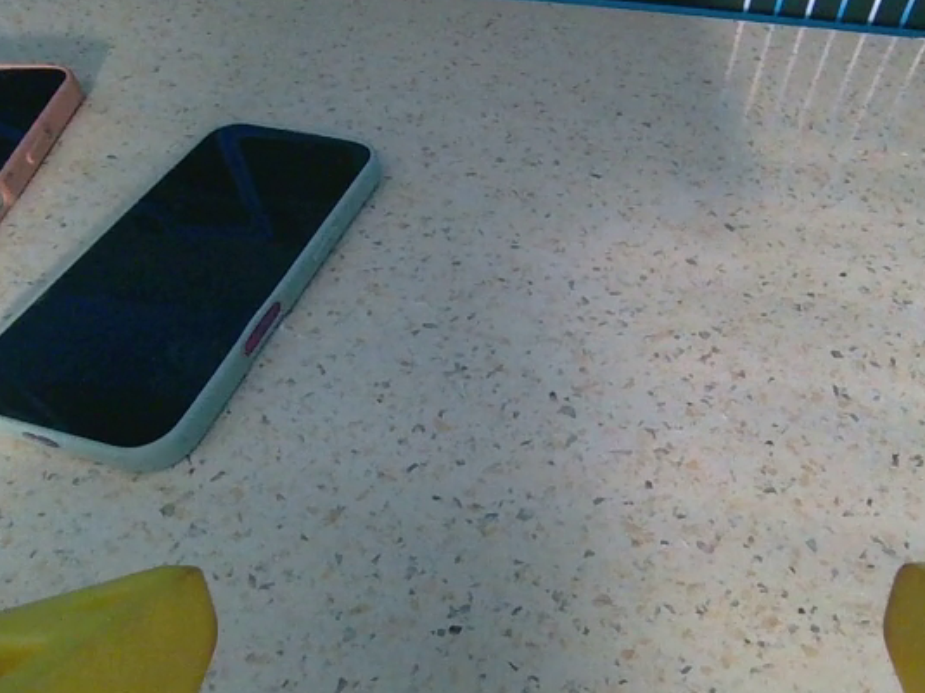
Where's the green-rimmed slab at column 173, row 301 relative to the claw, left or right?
Left
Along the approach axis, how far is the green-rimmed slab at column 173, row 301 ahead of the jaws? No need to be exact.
13 cm
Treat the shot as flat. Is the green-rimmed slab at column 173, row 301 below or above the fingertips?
Above
